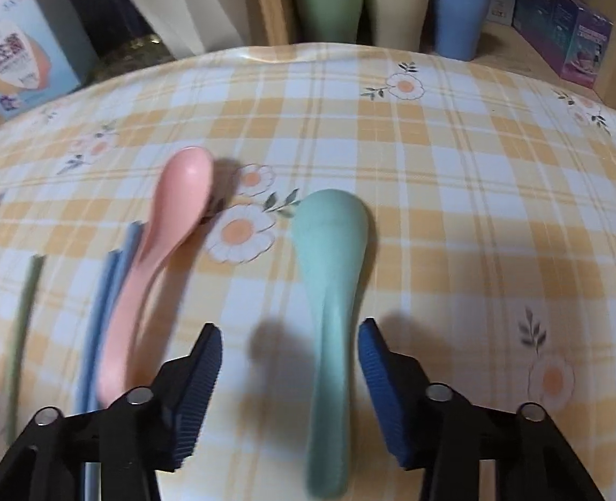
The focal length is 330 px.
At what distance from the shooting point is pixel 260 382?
0.132m

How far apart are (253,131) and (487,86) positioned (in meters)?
0.211

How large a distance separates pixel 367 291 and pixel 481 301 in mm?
57

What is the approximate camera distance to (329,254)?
145 mm

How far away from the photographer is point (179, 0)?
22.9 cm

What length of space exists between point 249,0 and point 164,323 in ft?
1.003

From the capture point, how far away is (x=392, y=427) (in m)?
0.075

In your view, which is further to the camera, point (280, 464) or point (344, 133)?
point (344, 133)

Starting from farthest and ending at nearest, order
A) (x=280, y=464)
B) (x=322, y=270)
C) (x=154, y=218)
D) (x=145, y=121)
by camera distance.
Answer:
1. (x=145, y=121)
2. (x=154, y=218)
3. (x=322, y=270)
4. (x=280, y=464)

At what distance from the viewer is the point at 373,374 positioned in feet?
0.325

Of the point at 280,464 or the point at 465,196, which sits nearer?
the point at 280,464

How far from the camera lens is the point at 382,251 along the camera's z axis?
0.530ft

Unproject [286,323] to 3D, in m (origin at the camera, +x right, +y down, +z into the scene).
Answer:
(-0.009, 0.033, 0.146)

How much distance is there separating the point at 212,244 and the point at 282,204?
4.4cm

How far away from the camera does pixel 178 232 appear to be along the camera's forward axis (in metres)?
0.164

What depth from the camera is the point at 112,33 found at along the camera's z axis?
42.8 centimetres

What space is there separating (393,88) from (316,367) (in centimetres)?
21.5

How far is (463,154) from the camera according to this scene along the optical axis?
7.65 inches

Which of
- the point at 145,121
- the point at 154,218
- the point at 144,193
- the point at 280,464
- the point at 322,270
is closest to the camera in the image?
the point at 280,464

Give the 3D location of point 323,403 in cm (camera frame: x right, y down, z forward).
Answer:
(0.7, 5.9, 11.9)

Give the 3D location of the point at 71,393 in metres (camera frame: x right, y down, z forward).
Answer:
(-0.123, 0.076, 0.130)

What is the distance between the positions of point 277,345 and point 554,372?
135mm

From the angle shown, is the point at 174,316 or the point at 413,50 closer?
the point at 174,316
